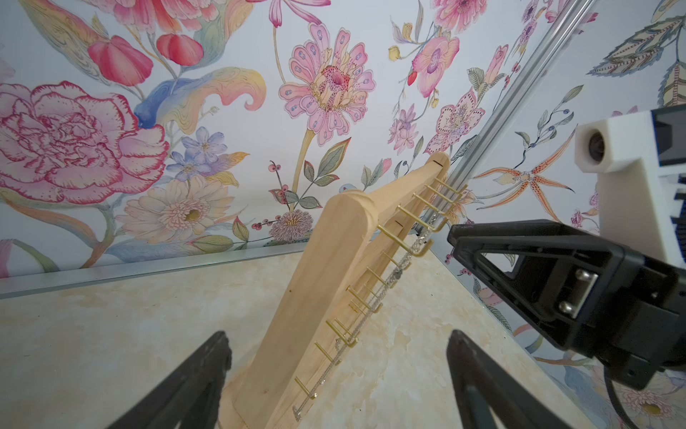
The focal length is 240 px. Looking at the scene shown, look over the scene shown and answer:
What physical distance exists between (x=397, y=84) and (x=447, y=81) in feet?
0.428

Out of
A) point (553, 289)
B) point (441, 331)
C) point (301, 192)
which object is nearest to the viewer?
point (553, 289)

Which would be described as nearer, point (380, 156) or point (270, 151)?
point (270, 151)

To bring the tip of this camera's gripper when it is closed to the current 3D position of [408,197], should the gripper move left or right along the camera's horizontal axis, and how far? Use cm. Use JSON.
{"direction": "right", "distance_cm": 5.4}

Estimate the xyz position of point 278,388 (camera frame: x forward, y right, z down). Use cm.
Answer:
(15.9, -4.0, 11.2)

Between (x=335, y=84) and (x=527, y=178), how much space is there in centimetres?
52.9

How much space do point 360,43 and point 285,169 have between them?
198mm

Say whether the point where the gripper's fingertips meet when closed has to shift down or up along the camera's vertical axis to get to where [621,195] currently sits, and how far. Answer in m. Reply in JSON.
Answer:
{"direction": "up", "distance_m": 0.058}

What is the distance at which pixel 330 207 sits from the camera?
0.117 meters

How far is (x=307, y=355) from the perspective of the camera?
0.485 ft

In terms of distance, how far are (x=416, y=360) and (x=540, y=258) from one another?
0.318m

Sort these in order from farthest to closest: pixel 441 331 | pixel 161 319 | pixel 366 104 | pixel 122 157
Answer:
1. pixel 441 331
2. pixel 366 104
3. pixel 161 319
4. pixel 122 157

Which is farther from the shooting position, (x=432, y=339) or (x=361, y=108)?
(x=432, y=339)

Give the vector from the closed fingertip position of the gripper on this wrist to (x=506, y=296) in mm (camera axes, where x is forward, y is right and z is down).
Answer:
(65, 111, 4)

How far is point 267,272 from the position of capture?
400 millimetres

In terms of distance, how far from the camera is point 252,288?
1.208ft

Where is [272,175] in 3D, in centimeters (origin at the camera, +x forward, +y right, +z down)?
(37.6, -10.6, -4.9)

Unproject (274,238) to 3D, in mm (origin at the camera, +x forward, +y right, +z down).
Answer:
(471, -128, 55)

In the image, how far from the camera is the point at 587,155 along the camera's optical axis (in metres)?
0.157

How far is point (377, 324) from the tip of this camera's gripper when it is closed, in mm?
358

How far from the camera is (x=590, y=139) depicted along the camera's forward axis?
155mm

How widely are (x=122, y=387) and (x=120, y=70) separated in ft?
0.950

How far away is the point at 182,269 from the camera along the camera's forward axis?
35.7 centimetres

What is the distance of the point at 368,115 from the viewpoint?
405 millimetres

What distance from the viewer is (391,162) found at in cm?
52.0

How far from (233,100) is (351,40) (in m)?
0.169
